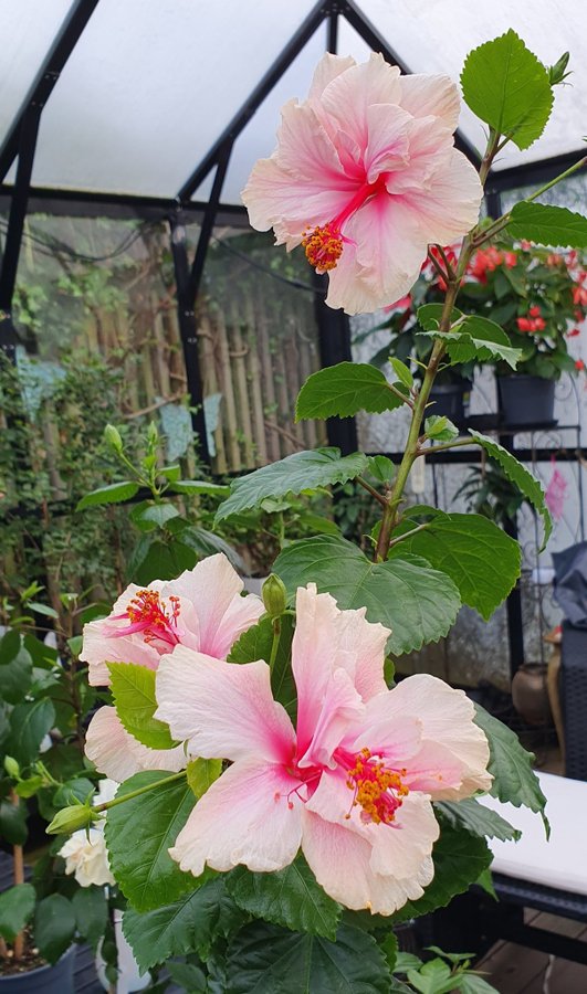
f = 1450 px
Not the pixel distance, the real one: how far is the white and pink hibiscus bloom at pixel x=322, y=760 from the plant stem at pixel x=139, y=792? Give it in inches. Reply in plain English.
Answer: That's roughly 3.9 inches.
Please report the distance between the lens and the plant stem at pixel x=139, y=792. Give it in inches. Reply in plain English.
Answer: Somewhere near 25.0 inches.
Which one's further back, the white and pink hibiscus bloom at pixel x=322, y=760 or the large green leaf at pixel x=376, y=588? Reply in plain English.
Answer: The large green leaf is farther.
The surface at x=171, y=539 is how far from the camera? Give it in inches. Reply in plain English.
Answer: Somewhere near 38.4 inches.
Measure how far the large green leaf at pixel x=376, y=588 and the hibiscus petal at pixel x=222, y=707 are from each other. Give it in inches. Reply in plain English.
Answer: Just about 5.5 inches.
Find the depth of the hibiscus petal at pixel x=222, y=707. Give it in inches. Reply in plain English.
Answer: Roughly 23.1 inches from the viewpoint.
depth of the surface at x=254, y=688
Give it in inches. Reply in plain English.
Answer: Estimated at 23.6 inches.
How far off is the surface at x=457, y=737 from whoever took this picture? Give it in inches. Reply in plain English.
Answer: 22.9 inches or so.
